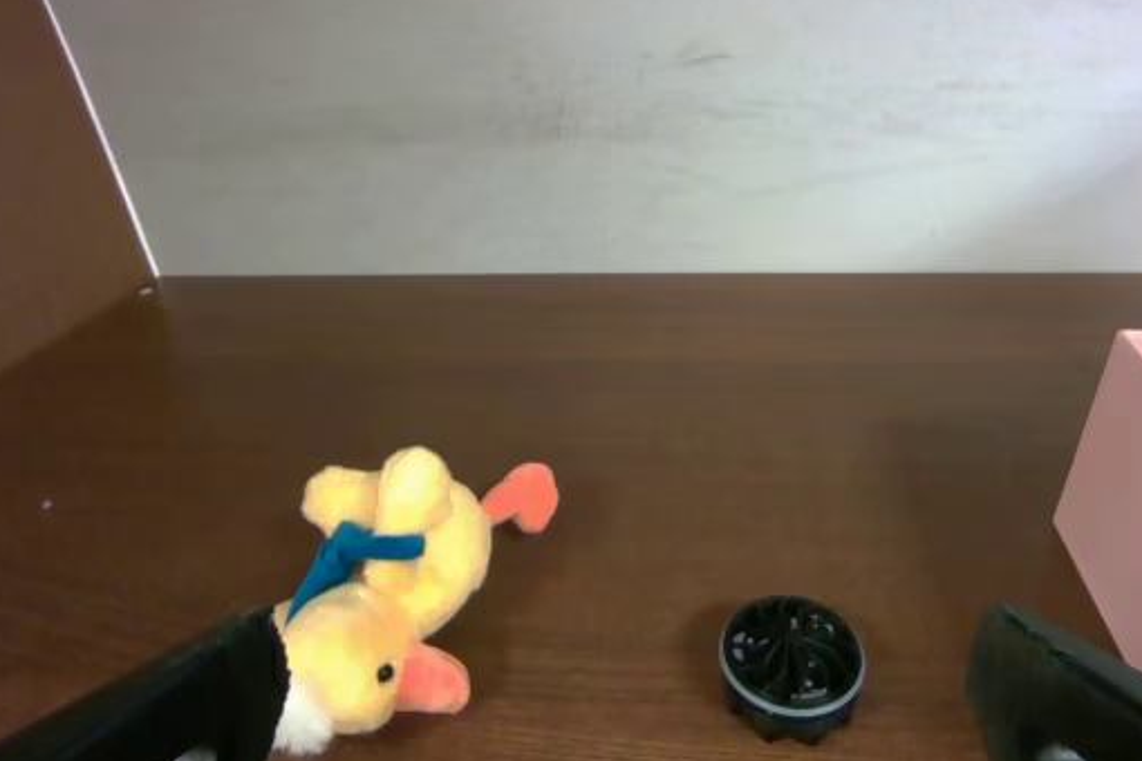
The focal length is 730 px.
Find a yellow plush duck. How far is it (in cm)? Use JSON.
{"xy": [401, 520], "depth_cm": 27.6}
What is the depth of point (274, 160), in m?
0.621
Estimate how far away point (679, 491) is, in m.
0.382
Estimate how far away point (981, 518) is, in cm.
35.1
